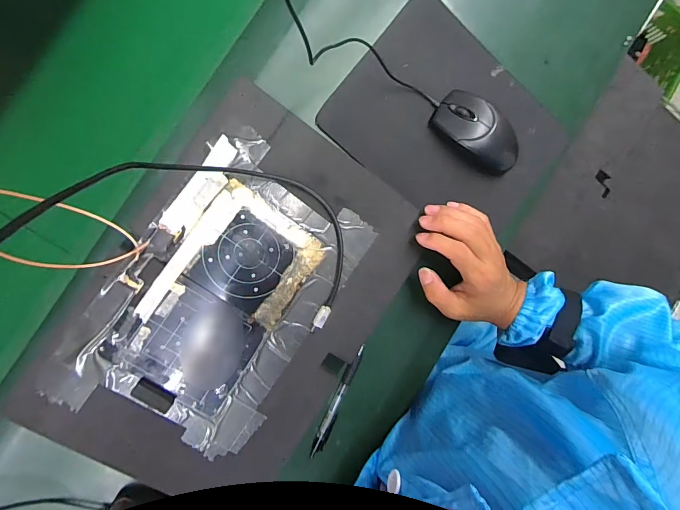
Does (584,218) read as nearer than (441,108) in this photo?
No

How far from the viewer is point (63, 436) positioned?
0.346 m

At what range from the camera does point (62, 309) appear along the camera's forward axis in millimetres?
349

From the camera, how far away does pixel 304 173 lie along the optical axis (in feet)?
1.253

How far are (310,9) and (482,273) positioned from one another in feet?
1.105

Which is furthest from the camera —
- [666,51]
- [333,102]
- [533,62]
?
[666,51]

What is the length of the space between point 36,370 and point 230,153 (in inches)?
10.64

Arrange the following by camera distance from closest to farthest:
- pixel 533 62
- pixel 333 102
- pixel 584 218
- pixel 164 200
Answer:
1. pixel 164 200
2. pixel 333 102
3. pixel 533 62
4. pixel 584 218

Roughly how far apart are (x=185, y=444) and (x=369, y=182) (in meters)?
0.325

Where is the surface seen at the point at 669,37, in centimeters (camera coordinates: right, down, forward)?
(96.5, -63.7, 108.5)

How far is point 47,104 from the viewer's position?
35.3 centimetres

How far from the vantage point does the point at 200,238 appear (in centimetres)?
36.4

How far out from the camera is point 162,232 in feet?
1.166

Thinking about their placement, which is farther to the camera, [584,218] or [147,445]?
[584,218]

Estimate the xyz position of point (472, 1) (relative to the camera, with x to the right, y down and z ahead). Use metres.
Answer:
(0.159, -0.305, 0.445)

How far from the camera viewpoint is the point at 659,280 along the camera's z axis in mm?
650

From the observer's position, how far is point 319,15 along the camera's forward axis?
40.7 cm

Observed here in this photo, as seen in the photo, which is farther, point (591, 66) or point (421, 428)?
point (591, 66)

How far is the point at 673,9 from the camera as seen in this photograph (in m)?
1.060

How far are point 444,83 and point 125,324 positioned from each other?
432 mm

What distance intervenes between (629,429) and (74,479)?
0.478 meters

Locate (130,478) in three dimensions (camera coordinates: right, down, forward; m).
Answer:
(-0.212, 0.226, 0.375)

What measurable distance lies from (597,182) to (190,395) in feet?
2.200
